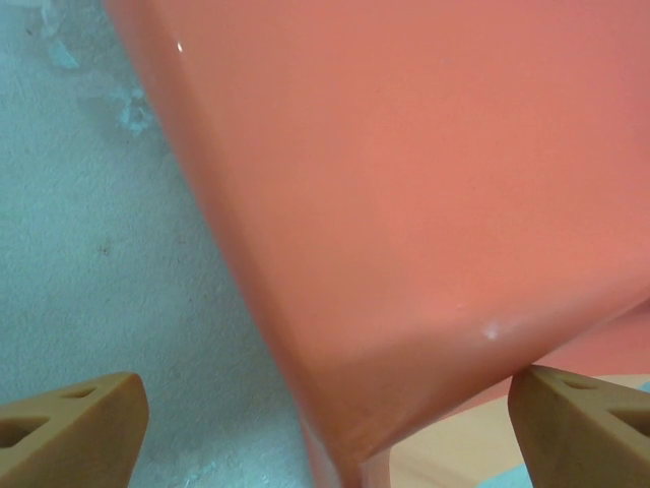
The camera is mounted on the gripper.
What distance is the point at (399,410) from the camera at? I'd say 8.5 centimetres.
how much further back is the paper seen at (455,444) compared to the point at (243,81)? 4.9 centimetres, approximately.
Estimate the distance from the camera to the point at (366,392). Roughly 8.6 centimetres.
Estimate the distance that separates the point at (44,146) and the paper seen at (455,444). It's about 17.8 centimetres.
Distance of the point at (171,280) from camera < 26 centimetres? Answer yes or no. yes
